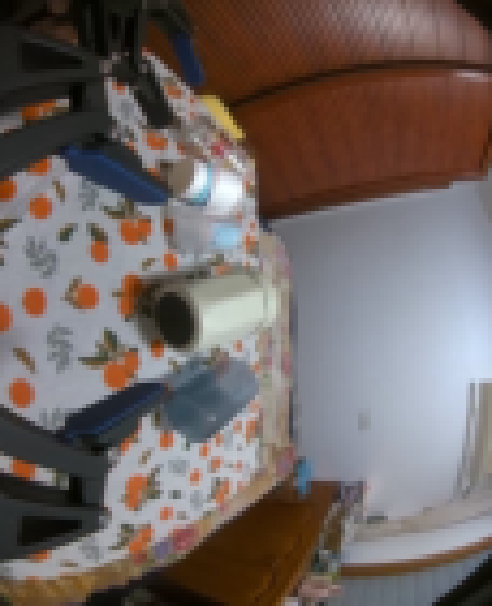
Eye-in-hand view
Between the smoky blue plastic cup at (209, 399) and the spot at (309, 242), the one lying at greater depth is the spot at (309, 242).
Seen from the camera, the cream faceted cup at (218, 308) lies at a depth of 233 mm.
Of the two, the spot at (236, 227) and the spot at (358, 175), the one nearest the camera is the spot at (236, 227).
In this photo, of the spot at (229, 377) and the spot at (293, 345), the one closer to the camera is the spot at (229, 377).
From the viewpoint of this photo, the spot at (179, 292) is 223 mm away.
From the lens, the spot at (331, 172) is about 1079 mm away.
